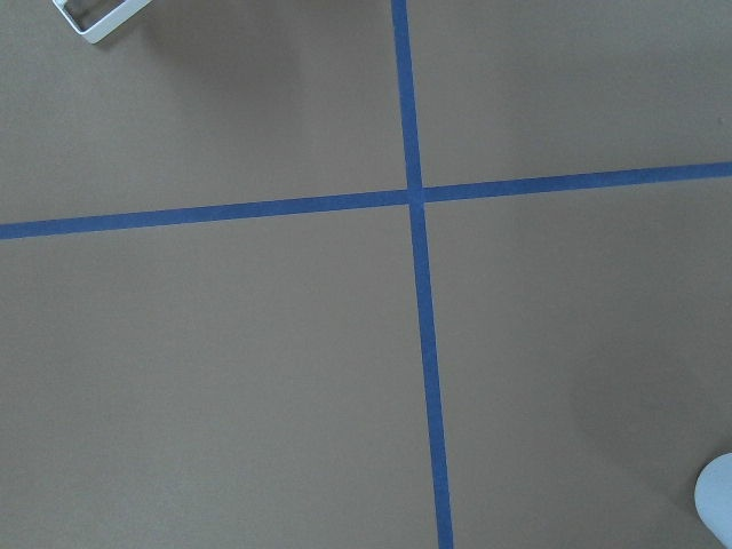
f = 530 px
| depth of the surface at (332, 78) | 35.1 cm |
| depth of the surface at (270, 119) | 35.1 cm |
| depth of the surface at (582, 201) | 35.0 cm |
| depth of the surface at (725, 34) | 34.9 cm |
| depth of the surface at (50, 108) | 35.2 cm |
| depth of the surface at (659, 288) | 35.0 cm |
